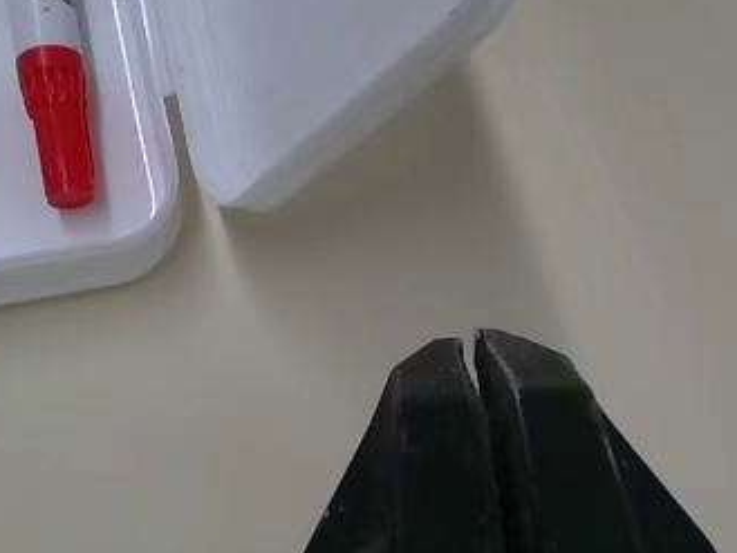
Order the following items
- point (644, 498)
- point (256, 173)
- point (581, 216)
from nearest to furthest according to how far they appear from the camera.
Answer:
point (644, 498) < point (256, 173) < point (581, 216)

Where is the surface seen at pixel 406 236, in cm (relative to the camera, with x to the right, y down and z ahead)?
(0.9, -0.9, 20.2)

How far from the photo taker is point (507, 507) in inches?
2.77

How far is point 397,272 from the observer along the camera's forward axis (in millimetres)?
199

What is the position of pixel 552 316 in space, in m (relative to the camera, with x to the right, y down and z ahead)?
(0.043, 0.009, 0.204)

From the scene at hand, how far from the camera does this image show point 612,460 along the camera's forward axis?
0.072 m

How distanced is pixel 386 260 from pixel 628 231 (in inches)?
2.45

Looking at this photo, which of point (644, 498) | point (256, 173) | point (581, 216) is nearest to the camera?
point (644, 498)

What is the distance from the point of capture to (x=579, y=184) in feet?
0.710

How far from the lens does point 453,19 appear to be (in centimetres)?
12.2

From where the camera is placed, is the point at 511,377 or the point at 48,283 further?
the point at 48,283

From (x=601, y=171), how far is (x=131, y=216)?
0.113 metres

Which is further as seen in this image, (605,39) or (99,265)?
(605,39)

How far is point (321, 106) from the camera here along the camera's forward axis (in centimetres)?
15.1

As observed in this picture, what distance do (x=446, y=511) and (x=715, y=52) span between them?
0.207 metres

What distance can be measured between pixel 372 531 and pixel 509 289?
141mm

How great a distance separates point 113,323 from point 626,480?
0.133 m

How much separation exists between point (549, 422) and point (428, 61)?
7.0 centimetres

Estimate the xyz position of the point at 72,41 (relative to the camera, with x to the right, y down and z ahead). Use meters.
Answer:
(-0.062, -0.050, 0.187)

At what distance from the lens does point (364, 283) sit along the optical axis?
0.196 meters

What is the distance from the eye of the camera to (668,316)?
211mm

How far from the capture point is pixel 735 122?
23.2cm

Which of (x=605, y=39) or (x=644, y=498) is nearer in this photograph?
(x=644, y=498)
